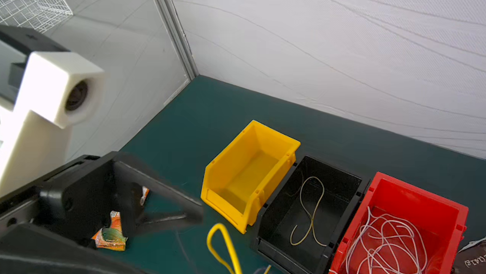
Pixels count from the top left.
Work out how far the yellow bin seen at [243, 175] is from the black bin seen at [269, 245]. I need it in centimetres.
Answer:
About 17.5 cm
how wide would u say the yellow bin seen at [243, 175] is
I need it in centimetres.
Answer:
About 12.2 cm
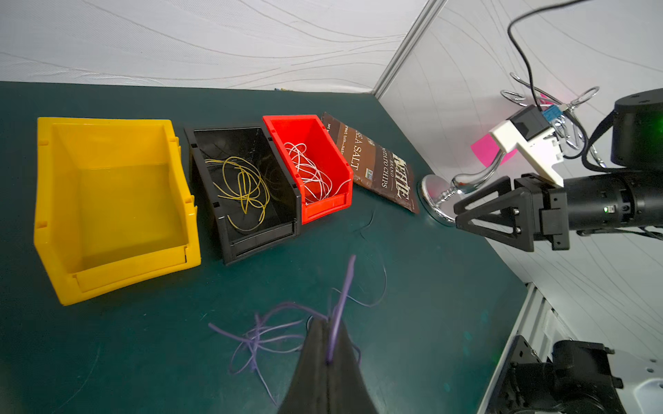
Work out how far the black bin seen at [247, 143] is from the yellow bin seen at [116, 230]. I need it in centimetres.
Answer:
About 20.8 cm
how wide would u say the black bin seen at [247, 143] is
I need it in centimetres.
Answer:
About 12.0 cm
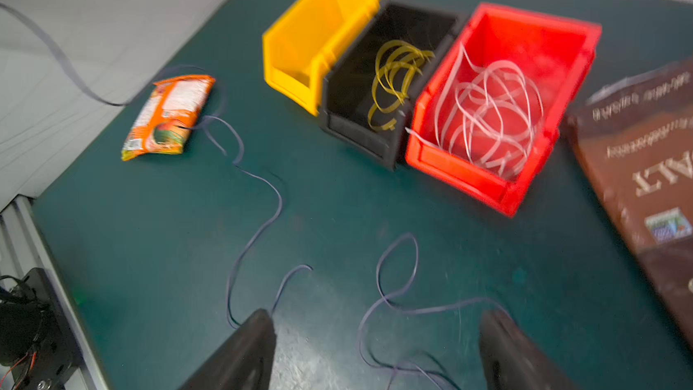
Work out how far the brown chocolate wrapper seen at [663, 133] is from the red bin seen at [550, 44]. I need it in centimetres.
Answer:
About 13.2 cm
